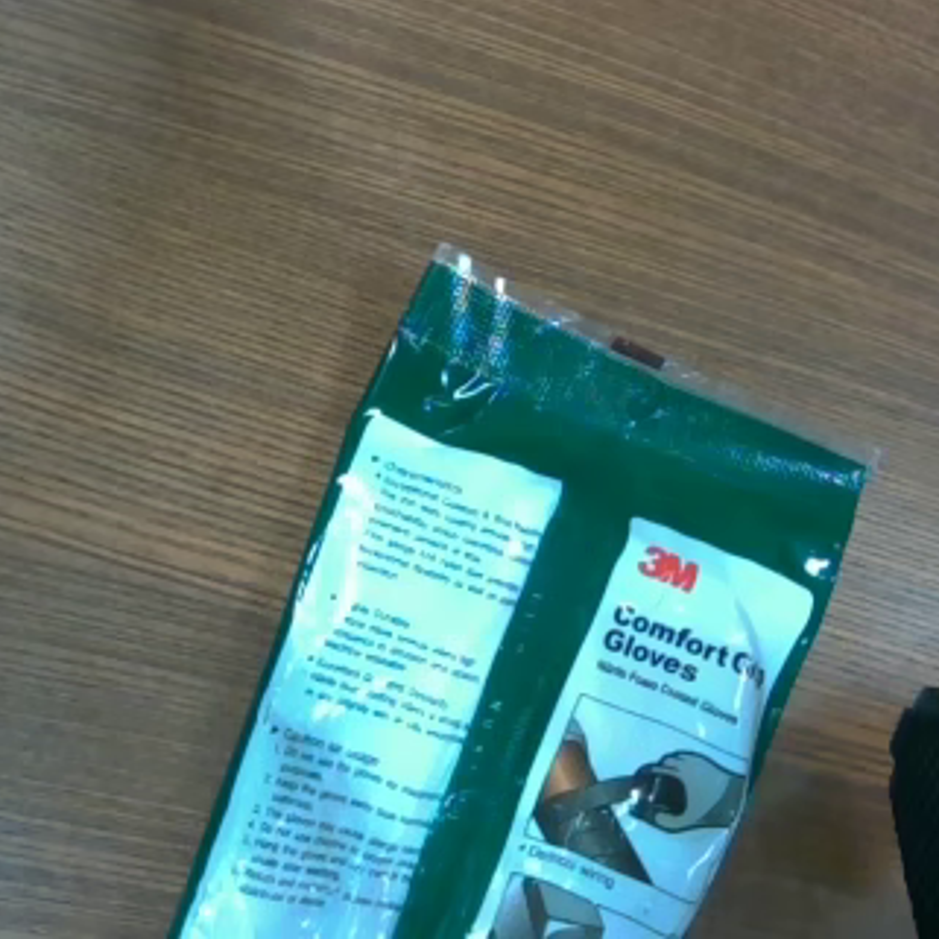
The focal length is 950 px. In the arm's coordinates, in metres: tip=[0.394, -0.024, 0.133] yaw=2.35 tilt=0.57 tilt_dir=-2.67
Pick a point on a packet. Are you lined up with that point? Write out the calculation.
Packet: at (563, 586)
Spot straight below the gripper: (285, 602)
Error right in the picture ≈ 0.069 m
Error up in the picture ≈ 0.004 m
Picture right, in the arm's axes = (cos(yaw), sin(yaw)) = (cos(2.35), sin(2.35)) = (-0.703, 0.711)
Picture up, in the arm's axes = (-sin(yaw), cos(yaw)) = (-0.711, -0.703)
Move = error right × picture right + error up × picture up = 0.069 × (-0.703, 0.711) + 0.004 × (-0.711, -0.703) = (-0.051, 0.046) m
New position = tip + move = (0.394, -0.024) + (-0.051, 0.046) = (0.343, 0.022) m
Length of the move = √((-0.051)² + 0.046²) = 0.069 m
Lined up (within 0.02 m)? 0.069 ≥ 0.02, so no
